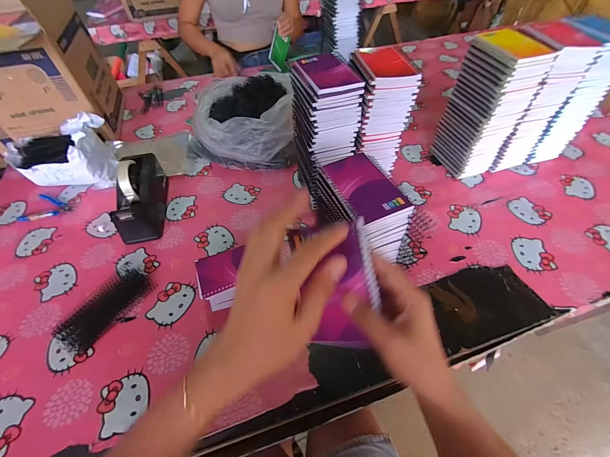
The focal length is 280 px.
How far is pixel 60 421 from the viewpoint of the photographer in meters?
0.423

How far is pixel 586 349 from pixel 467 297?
135.2 centimetres

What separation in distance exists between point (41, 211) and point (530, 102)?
3.794ft

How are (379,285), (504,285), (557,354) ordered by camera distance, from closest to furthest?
1. (379,285)
2. (504,285)
3. (557,354)

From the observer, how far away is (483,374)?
4.215ft

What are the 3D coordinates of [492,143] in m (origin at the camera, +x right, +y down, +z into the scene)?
(0.442, -0.202, 0.659)

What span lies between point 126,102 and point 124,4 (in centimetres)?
114.6

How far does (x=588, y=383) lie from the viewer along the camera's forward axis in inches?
49.55

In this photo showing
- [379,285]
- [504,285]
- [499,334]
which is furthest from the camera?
[504,285]

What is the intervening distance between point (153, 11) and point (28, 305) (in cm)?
193.6

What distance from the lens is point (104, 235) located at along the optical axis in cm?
64.5

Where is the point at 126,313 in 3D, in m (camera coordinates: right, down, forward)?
(-0.330, 0.158, 0.522)

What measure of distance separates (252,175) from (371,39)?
7.776 feet

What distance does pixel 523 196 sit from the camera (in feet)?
2.217

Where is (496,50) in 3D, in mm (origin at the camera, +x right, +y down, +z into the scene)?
(364, -339, 530)

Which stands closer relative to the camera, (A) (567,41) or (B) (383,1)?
(A) (567,41)

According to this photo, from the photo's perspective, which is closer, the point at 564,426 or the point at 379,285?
the point at 379,285

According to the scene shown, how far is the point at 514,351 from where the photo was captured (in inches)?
50.88

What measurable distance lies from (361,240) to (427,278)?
35.4cm

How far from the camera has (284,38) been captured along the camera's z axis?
1.047 metres

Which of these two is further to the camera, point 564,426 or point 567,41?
point 564,426

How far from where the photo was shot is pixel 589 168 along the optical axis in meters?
0.741

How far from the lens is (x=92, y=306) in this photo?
527mm
